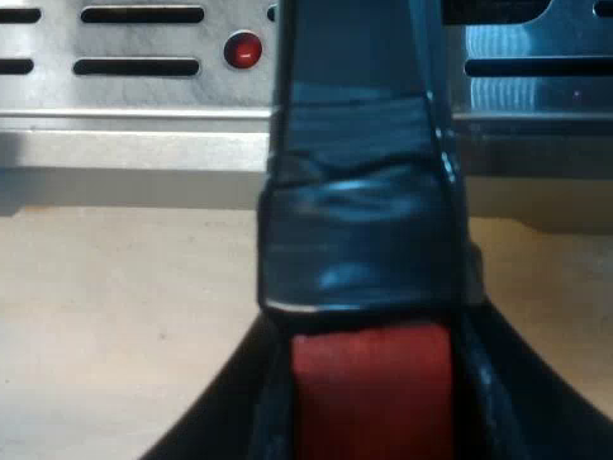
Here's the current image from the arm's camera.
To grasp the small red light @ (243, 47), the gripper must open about 1.1cm.
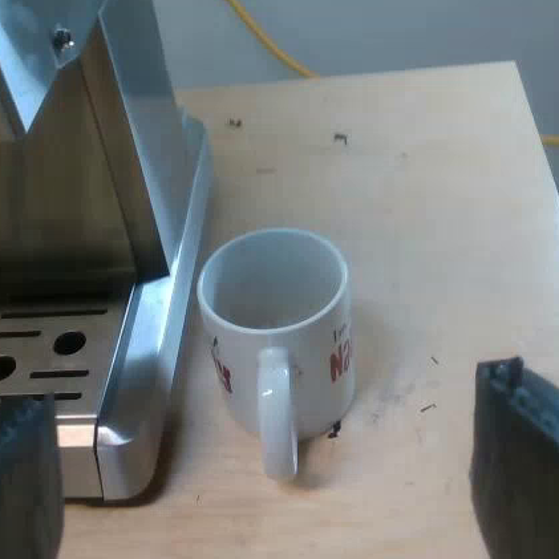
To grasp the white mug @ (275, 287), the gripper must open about 7.5cm.
